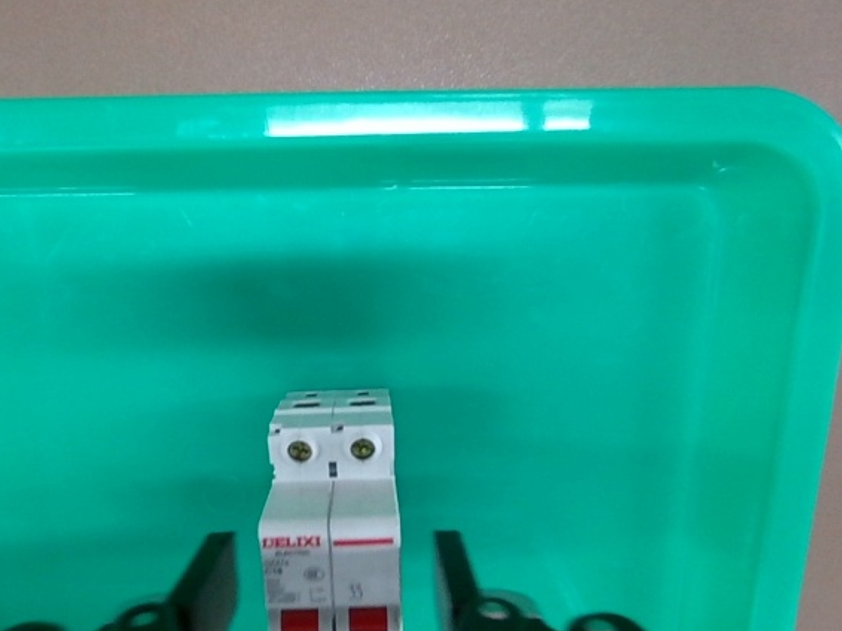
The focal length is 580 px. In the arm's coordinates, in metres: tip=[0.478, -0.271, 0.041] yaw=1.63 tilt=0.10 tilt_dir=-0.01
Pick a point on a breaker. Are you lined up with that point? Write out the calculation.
Breaker: at (329, 555)
Where the gripper would land: (333, 558)
Error right in the picture ≈ 0.000 m
Error up in the picture ≈ 0.011 m
Picture right, in the arm's axes = (cos(yaw), sin(yaw)) = (cos(1.63), sin(1.63)) = (-0.059, 0.998)
Picture up, in the arm's axes = (-sin(yaw), cos(yaw)) = (-0.998, -0.059)
Move = error right × picture right + error up × picture up = 0.000 × (-0.059, 0.998) + 0.011 × (-0.998, -0.059) = (-0.011, -0.001) m
New position = tip + move = (0.478, -0.271) + (-0.011, -0.001) = (0.467, -0.272) m
Distance to move = √((-0.011)² + (-0.001)²) = 0.011 m
Lined up (within 0.02 m)? 0.011 < 0.02, so yes
